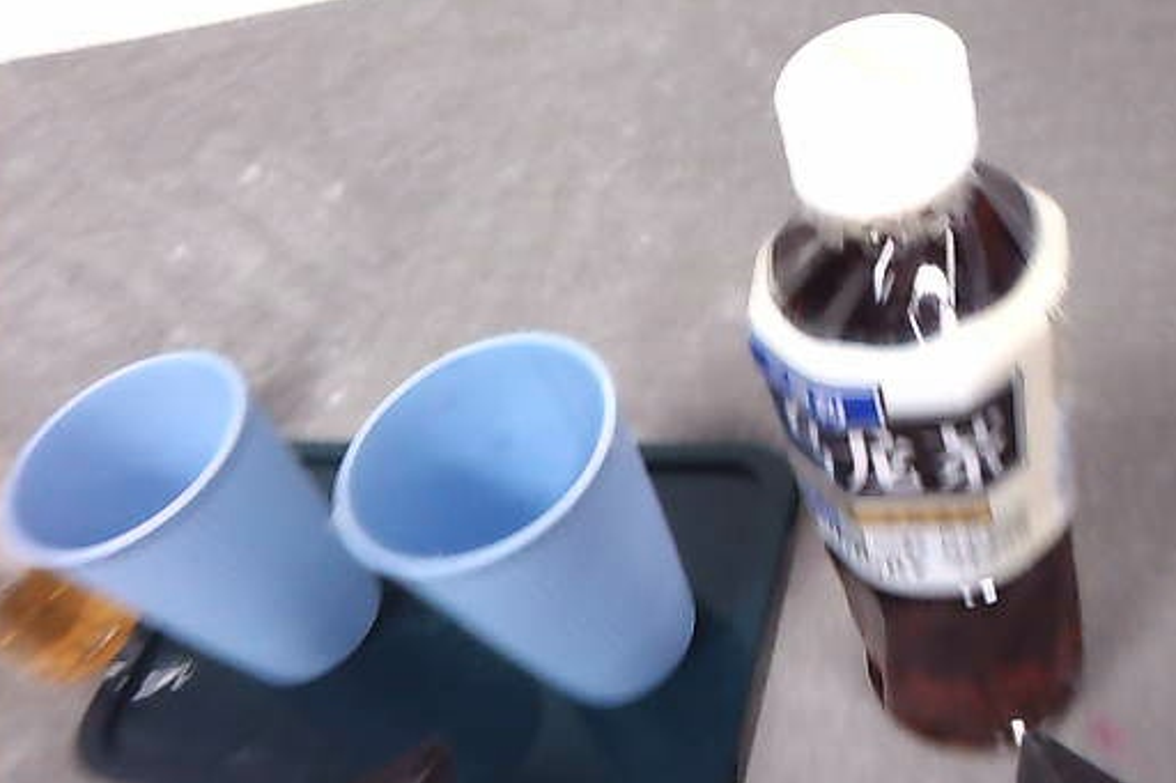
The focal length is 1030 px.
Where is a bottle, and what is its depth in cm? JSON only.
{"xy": [906, 297], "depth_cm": 17.6}
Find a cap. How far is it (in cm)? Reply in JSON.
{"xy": [876, 99], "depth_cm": 16.2}
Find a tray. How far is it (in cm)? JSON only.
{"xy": [635, 779], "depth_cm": 32.9}
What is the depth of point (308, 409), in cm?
47.9
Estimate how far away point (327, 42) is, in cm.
68.7
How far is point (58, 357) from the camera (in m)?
0.56
